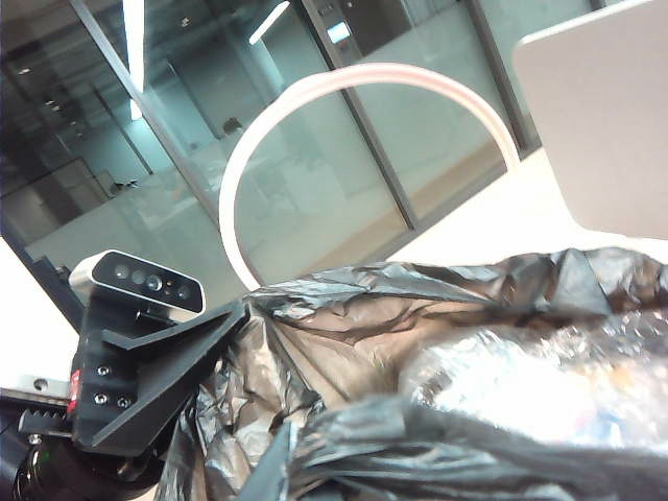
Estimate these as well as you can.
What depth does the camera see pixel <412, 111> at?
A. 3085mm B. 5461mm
A.
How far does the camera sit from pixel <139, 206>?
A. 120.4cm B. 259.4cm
B.
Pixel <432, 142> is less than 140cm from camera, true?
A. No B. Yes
A.
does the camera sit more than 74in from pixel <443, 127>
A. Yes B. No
A.
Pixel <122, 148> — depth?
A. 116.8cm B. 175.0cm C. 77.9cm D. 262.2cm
D.
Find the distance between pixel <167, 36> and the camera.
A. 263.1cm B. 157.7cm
A.
